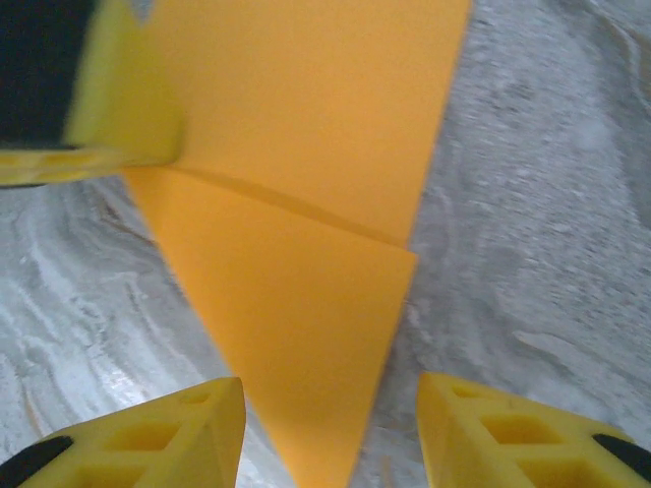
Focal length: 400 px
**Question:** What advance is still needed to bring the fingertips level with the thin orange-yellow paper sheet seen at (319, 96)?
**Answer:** 8.8 cm forward.

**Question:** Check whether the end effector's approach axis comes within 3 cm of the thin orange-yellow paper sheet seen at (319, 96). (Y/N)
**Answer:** N

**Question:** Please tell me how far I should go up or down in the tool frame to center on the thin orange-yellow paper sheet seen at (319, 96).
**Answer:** 5.9 cm up.

